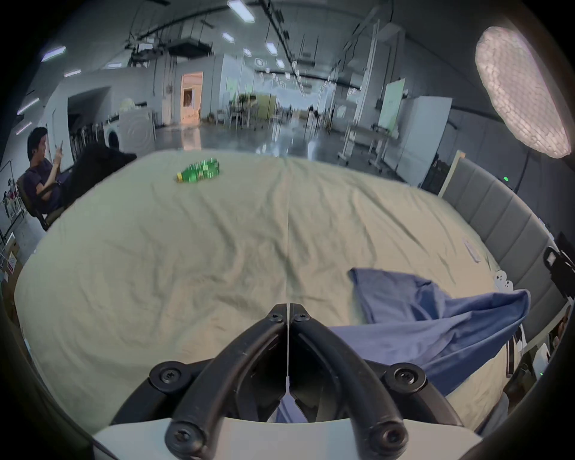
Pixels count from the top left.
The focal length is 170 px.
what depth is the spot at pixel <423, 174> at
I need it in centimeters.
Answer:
208.8
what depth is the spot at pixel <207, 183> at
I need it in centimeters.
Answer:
50.6
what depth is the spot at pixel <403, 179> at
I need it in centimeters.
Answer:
267.7
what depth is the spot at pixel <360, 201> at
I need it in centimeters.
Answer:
55.5
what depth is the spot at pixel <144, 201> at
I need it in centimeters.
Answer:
38.7
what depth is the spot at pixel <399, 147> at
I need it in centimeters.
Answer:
282.2
